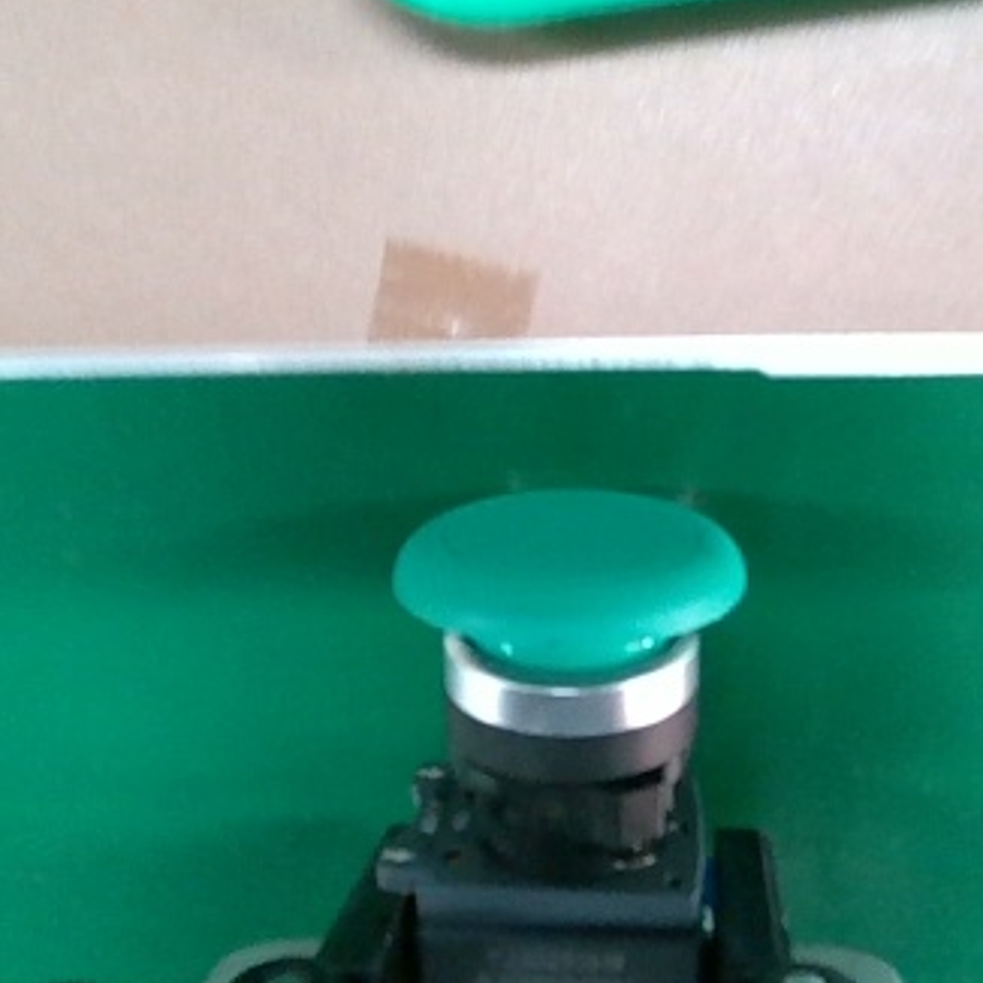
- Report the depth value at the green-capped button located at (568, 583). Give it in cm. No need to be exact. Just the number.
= 13
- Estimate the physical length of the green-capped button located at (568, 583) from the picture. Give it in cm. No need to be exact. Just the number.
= 4
